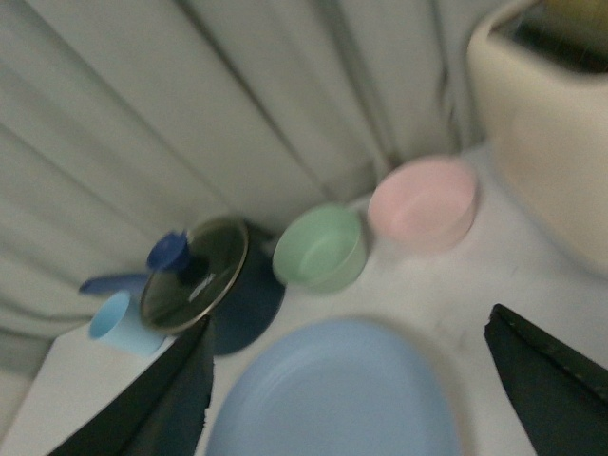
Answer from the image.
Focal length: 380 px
Measured directly from the gripper's fingertips, is the blue plate located at (x=340, y=389) more than 5 inches away? -> yep
Which way, up or down in the image, would the pink bowl located at (x=423, y=206) have to slide to end up at the blue plate located at (x=340, y=389)? -> down
Which way, right or left, must a person slide the pink bowl located at (x=423, y=206) in this image to put it in line with the gripper? -> left
